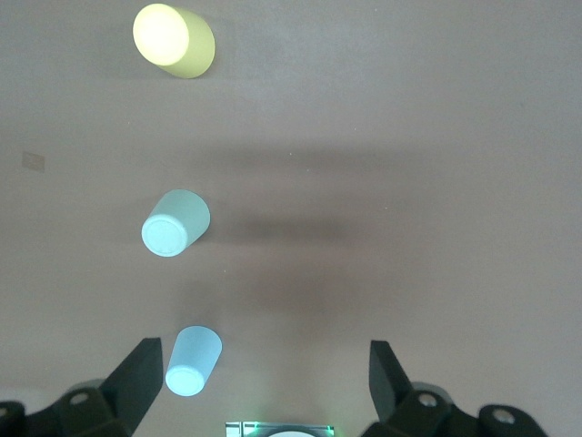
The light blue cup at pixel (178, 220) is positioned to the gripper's left.
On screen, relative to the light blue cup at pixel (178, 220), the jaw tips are lower.
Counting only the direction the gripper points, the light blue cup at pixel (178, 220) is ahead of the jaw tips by 0.258 m.
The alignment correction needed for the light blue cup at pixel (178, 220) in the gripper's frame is 0.122 m left and 0.029 m up.
